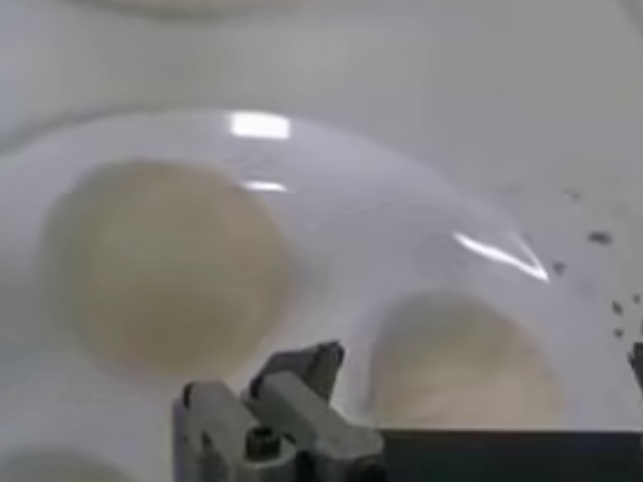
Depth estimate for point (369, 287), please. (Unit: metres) 0.328
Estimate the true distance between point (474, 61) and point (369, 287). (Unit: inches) 5.9
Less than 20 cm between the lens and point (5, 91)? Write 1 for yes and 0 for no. 0
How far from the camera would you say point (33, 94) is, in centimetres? 32.6
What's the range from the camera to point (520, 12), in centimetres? 42.6
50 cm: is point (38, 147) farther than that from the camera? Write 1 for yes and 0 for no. 0
